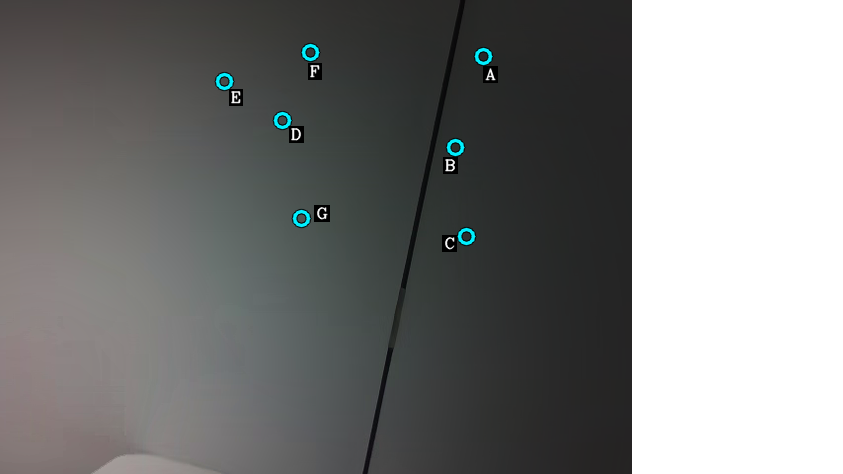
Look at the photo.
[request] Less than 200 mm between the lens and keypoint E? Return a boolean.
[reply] False
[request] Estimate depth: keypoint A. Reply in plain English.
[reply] The depth at keypoint A is 401 mm.
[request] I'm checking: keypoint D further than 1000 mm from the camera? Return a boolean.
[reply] False
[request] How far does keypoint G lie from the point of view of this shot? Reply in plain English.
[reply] The distance from the camera to keypoint G is 421 mm.
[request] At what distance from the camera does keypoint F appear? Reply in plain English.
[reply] From where the picture was taken, keypoint F is about 404 mm away.
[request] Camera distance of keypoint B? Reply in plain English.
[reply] Keypoint B sits 411 mm from the camera.
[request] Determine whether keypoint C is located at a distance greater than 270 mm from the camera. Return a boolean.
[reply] True
